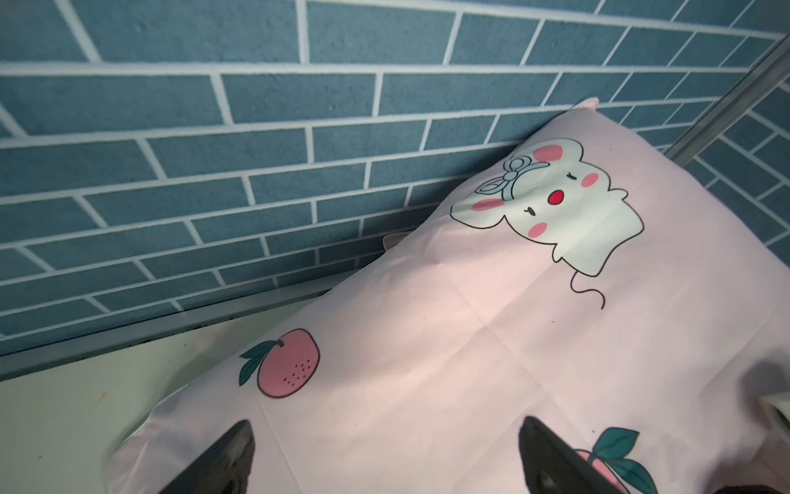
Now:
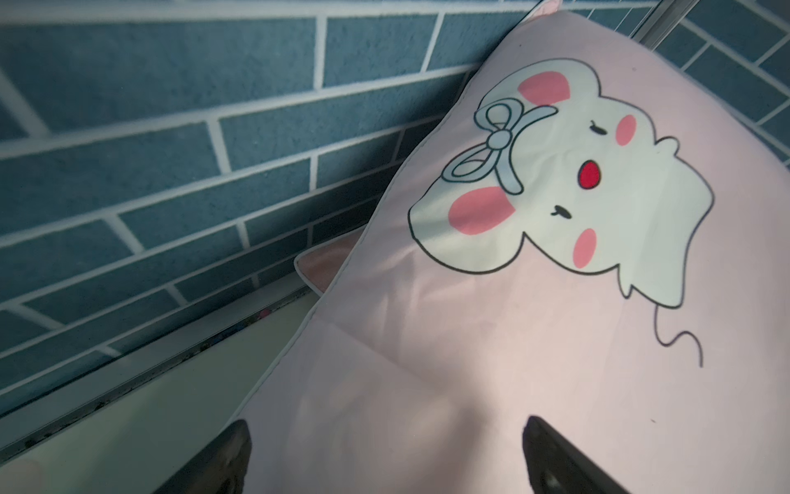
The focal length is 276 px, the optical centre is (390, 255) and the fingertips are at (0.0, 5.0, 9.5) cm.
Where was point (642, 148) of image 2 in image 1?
[598, 191]
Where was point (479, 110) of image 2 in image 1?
[507, 161]
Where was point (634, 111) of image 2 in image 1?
[599, 171]
